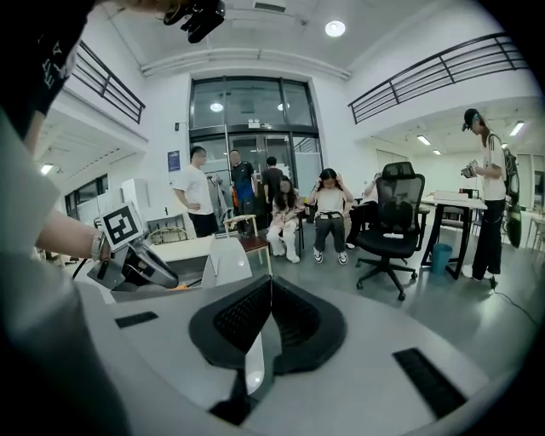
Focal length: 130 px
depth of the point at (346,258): 134.4 cm
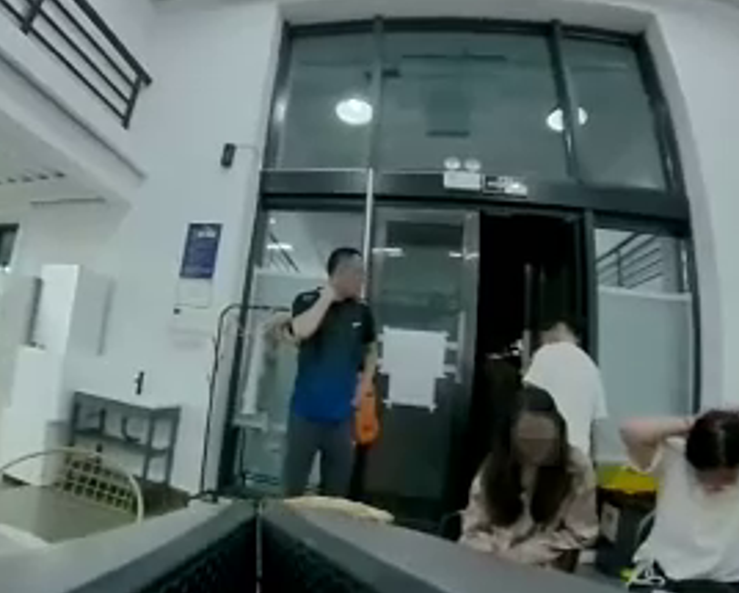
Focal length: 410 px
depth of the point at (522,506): 126.4 cm
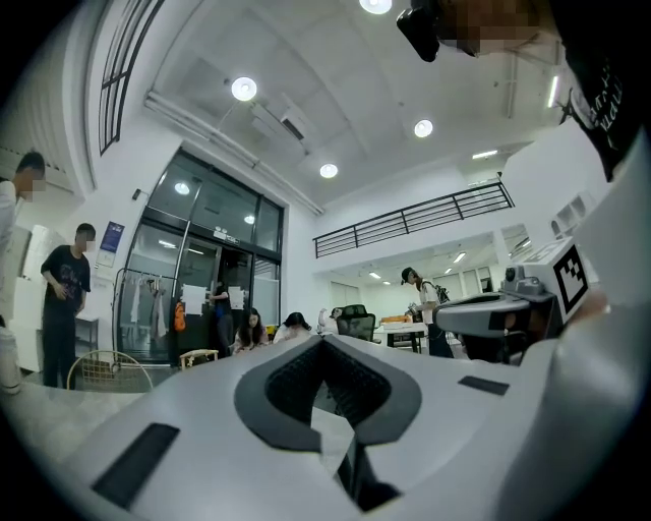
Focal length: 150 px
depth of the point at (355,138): 375.9 cm
